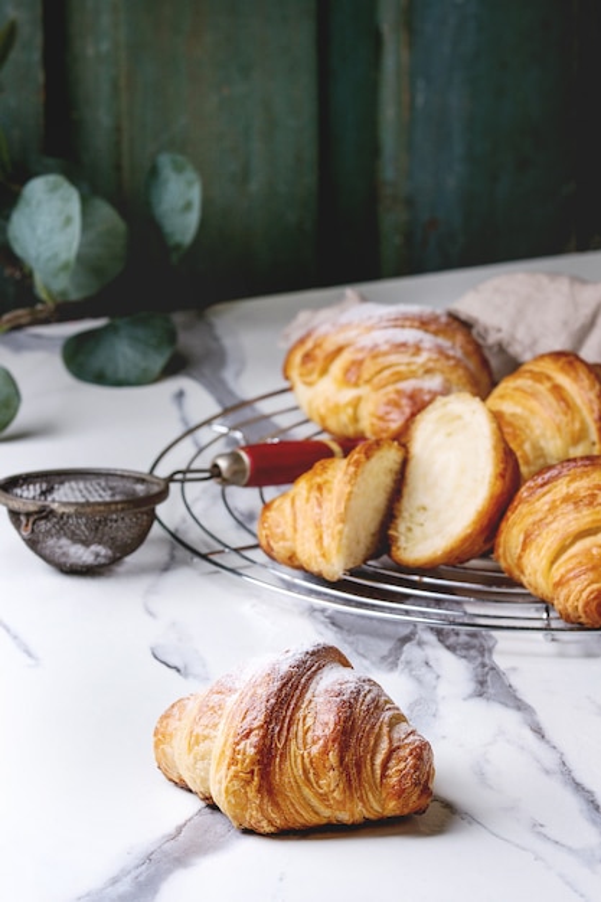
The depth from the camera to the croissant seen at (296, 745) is 76 cm.
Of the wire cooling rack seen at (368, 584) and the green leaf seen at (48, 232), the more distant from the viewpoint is the green leaf.
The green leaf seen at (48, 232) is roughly 5 cm across.
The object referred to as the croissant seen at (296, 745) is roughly 11 cm long.
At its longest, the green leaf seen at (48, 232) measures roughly 8 cm.
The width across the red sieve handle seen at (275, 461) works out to 2 cm.
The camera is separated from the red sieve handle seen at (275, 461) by 102 cm.
